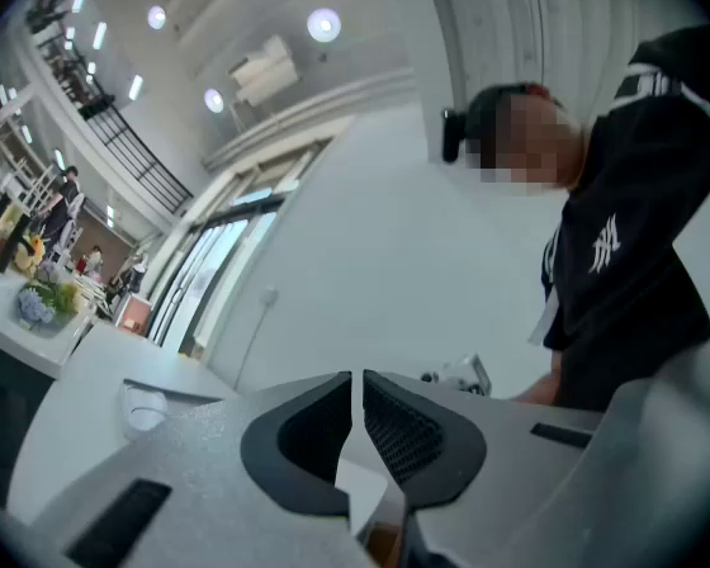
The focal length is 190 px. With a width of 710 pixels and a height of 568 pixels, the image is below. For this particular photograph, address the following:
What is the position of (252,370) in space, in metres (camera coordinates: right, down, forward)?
(-0.494, 0.427, 0.826)

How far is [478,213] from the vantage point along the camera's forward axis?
80.6 cm

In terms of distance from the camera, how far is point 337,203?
1.22 metres

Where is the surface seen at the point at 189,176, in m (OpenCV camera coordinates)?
(-4.344, -2.782, 3.659)

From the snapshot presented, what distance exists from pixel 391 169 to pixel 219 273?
198.1 centimetres

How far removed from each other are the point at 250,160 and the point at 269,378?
173.59 inches

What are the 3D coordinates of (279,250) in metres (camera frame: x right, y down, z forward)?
(-0.494, -0.219, 1.191)

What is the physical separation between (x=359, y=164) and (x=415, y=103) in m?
1.74

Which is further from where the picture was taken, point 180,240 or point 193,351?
point 180,240

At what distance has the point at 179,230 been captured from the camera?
295.4 cm

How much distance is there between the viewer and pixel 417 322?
68.1 centimetres

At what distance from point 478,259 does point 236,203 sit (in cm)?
326.9

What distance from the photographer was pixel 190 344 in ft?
5.11

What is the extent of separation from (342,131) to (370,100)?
2.754ft

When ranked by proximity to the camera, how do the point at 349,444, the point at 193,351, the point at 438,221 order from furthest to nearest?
1. the point at 193,351
2. the point at 438,221
3. the point at 349,444

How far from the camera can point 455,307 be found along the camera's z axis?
65.6 cm

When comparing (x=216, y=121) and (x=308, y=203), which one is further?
(x=216, y=121)

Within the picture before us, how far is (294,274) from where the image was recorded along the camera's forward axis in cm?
102.9

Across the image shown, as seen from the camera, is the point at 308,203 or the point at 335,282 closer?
the point at 335,282

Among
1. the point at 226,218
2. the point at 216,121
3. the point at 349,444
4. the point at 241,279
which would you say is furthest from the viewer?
the point at 216,121

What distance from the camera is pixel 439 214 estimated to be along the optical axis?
2.899 ft

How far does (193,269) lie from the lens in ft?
7.24

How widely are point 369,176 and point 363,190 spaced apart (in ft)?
0.55
